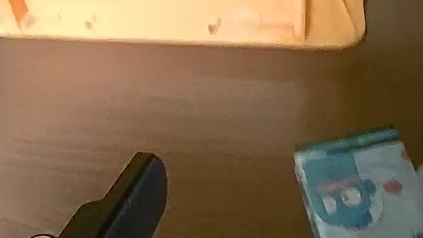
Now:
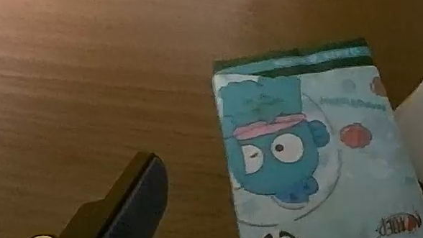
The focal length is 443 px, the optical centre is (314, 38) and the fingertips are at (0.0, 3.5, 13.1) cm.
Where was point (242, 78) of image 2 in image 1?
[316, 155]
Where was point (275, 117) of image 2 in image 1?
[340, 178]
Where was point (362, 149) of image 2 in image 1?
[397, 194]
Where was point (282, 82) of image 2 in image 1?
[342, 156]
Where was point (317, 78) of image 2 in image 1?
[365, 152]
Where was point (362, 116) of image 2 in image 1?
[395, 174]
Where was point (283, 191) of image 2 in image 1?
[350, 222]
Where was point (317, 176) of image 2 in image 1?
[371, 212]
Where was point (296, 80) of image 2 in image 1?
[351, 154]
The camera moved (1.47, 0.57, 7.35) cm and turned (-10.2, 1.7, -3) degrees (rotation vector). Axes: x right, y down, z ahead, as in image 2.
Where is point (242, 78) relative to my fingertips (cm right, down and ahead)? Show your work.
In image 1: (316, 155)
Lens distortion: small
Corrected for the turn = (316, 155) rotated by (10.2, -1.7, 3) degrees = (299, 73)
Disparity in x = 299 - 242 = 57 px
Pixels from centre = 299 - 314 = -15 px
Depth = (focal length * move right - pixels from centre * move ahead) / disparity = (443 * 1.47 - (-15) * 7.35) / 57 = (651.21 - (-110.25)) / 57 = 761.46 / 57 = 13.4 cm
Right of the camera = (x - centre x) * depth / focal length = (242 - 314) * 13.4 / 443 = -2.2 cm
Down from the camera = (y - centre y) * depth / focal length = (78 - 38) * 13.4 / 443 = 1.2 cm
From the fingertips = (right, down, depth) - fingertips = (-2.2, 1.2, 13.4) - (0.0, 3.5, 13.1) = (-2.2, -2.3, 0.3) cm
Between the fingers? no
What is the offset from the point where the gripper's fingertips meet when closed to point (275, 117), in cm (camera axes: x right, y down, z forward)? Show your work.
In image 1: (340, 178)
Lens distortion: small
Corrected for the turn = (340, 178) rotated by (10.2, -1.7, 3) degrees = (321, 96)
Disparity in x = 321 - 275 = 46 px
Pixels from centre = 321 - 314 = 7 px
Depth = (focal length * move right - pixels from centre * move ahead) / disparity = (443 * 1.47 - 7 * 7.35) / 46 = (651.21 - 51.45) / 46 = 599.76 / 46 = 13.0 cm
Right of the camera = (x - centre x) * depth / focal length = (275 - 314) * 13.0 / 443 = -1.1 cm
Down from the camera = (y - centre y) * depth / focal length = (117 - 38) * 13.0 / 443 = 2.3 cm
From the fingertips = (right, down, depth) - fingertips = (-1.1, 2.3, 13.0) - (0.0, 3.5, 13.1) = (-1.1, -1.2, -0.1) cm
Between the fingers? maybe
